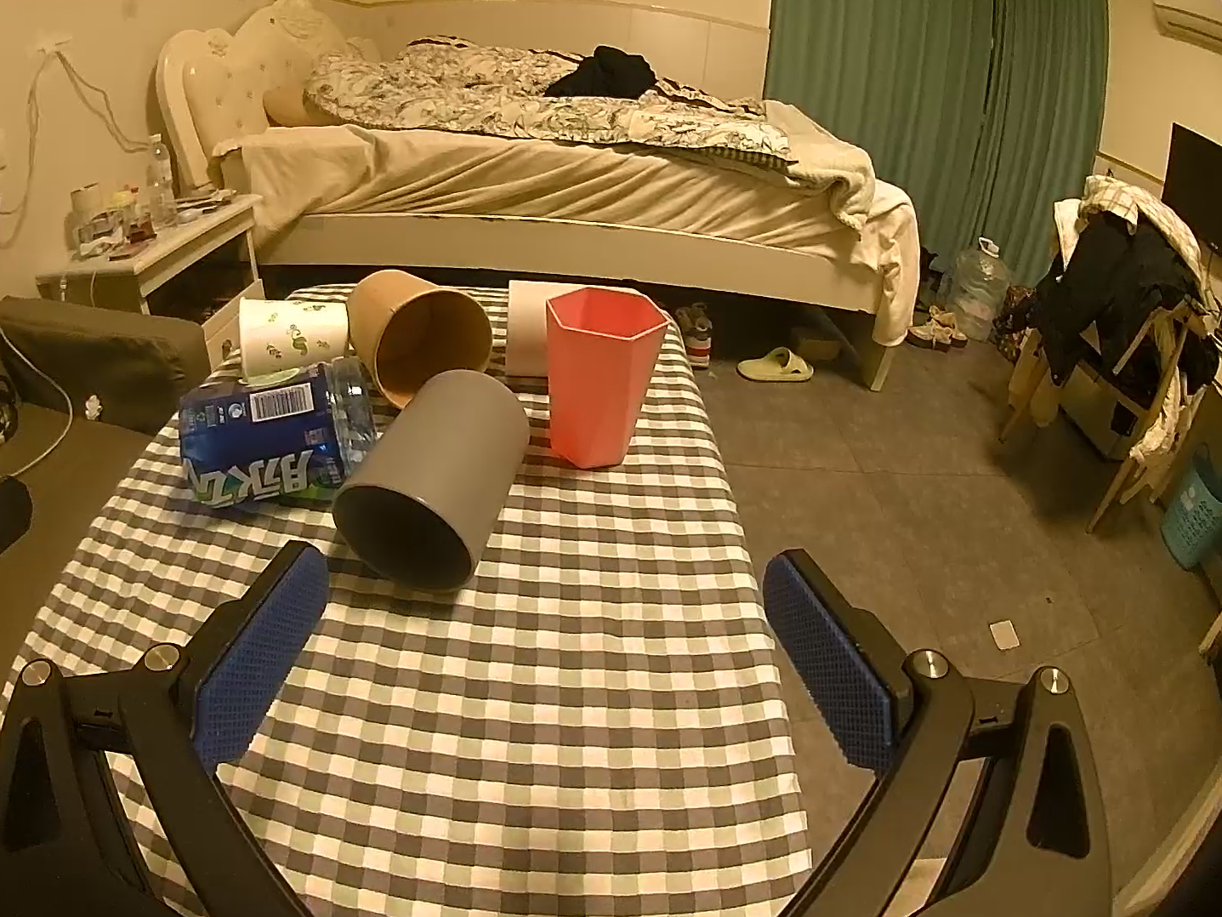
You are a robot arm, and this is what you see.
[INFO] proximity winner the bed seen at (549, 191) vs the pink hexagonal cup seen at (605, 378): the pink hexagonal cup
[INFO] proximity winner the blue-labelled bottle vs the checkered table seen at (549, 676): the checkered table
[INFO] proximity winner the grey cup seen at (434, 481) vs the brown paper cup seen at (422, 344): the grey cup
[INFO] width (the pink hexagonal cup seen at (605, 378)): 5.9 cm
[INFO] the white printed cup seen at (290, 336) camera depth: 33.4 cm
